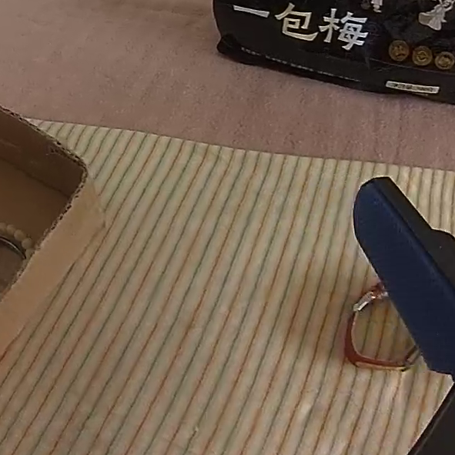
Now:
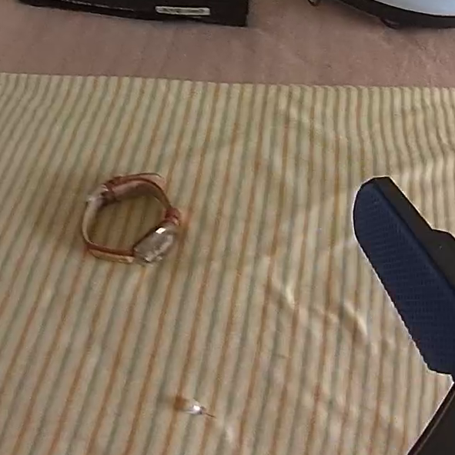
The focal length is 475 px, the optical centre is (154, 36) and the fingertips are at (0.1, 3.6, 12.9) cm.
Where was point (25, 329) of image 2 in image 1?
[279, 446]
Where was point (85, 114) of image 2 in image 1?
[329, 204]
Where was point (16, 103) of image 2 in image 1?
[247, 187]
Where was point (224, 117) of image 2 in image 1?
out of view
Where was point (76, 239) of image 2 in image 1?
[334, 347]
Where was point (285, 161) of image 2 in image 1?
out of view
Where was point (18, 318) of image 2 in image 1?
[272, 434]
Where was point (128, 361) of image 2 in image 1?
out of view
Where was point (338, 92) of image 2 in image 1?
out of view
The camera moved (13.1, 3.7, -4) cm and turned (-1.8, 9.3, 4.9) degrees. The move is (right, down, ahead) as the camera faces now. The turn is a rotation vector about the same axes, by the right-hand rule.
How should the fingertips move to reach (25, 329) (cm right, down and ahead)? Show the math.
In image 1: (279, 446)
Lens distortion: too large to triangulate
Estimated depth ~ 23.1 cm
Right of the camera ~ -7.5 cm
Down from the camera ~ 17.1 cm
From the fingertips = (right, down, depth) - fingertips = (-7.5, 17.1, 23.1) - (0.1, 3.6, 12.9) = (-7.6, 13.5, 10.2) cm
Would the fingertips close on that exact spot? no
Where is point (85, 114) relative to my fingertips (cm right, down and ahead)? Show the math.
In image 1: (329, 204)
Lens distortion: too large to triangulate
Estimated depth ~ 35.1 cm
Right of the camera = (x - centre x) * depth / focal length = (85 - 154) * 35.1 / 475 = -5.1 cm
Down from the camera = (y - centre y) * depth / focal length = (114 - 36) * 35.1 / 475 = 5.8 cm
From the fingertips = (right, down, depth) - fingertips = (-5.1, 5.8, 35.1) - (0.1, 3.6, 12.9) = (-5.2, 2.2, 22.2) cm
Would the fingertips close on that exact spot? no
